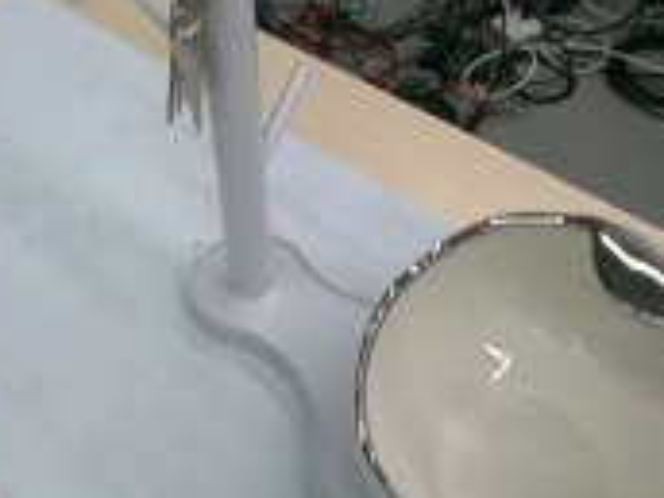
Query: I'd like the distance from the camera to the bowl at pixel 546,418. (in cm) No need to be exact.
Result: Roughly 34 centimeters.
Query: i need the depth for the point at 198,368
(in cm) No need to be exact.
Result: Somewhere near 38 centimeters.
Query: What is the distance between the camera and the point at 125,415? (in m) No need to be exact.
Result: 0.37 meters from the camera.
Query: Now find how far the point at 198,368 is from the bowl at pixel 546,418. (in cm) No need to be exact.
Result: Just about 15 centimeters.
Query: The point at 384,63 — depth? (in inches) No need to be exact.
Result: The depth is 61 inches.
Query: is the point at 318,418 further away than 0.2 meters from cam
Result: yes
